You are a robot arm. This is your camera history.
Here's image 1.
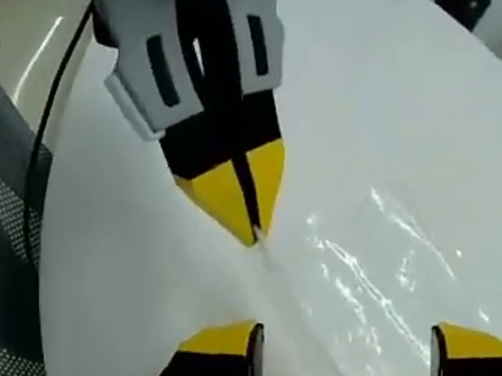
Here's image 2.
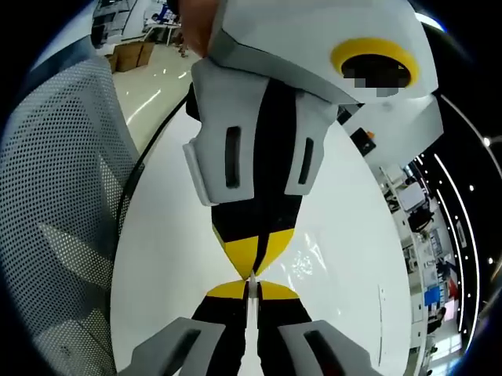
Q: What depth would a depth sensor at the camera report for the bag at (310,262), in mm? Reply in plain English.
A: Roughly 253 mm.
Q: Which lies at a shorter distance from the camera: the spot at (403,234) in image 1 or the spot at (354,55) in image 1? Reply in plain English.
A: The spot at (403,234) in image 1 is in front.
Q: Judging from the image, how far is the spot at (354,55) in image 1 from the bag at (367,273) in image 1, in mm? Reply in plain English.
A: It's about 370 mm.
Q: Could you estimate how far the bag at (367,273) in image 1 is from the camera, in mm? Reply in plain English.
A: Around 241 mm.
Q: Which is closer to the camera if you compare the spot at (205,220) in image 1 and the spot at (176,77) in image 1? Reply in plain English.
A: The spot at (176,77) in image 1 is closer to the camera.
